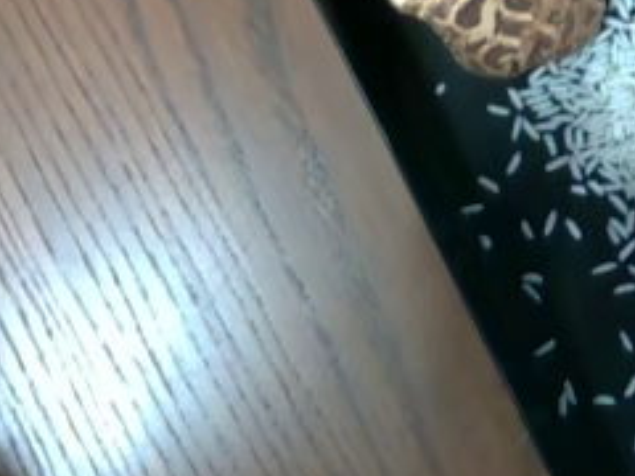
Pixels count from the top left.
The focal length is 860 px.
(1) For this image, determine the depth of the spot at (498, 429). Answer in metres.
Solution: 0.246
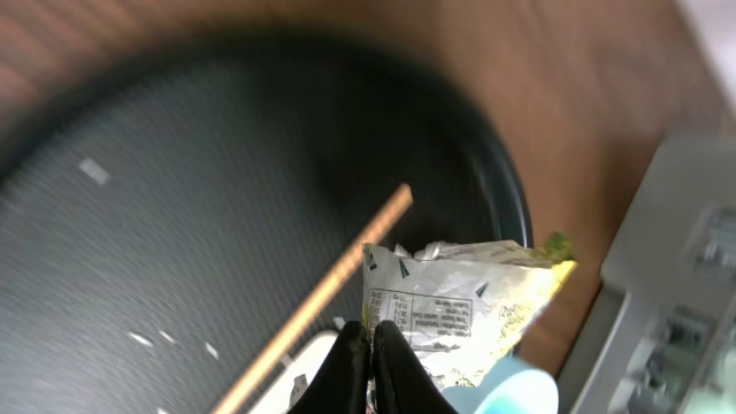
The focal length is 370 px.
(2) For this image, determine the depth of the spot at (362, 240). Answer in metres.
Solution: 0.242
